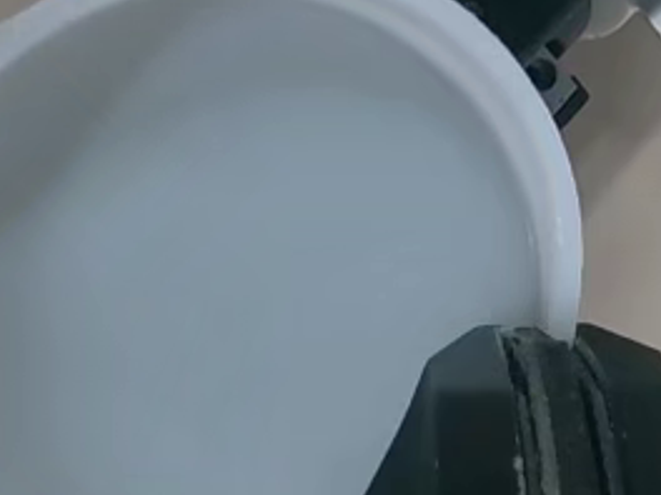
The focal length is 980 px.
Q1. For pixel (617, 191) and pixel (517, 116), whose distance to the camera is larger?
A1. Pixel (617, 191)

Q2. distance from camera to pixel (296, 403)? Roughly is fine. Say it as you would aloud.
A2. Eleven centimetres

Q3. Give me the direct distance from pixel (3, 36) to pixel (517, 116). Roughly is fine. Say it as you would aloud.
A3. Five centimetres

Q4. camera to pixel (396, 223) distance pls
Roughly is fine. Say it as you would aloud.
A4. Eleven centimetres

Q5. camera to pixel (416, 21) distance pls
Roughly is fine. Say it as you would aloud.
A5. Ten centimetres

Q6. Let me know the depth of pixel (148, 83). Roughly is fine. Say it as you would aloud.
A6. Ten centimetres

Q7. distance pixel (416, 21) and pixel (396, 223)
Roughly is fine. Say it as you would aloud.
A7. Two centimetres

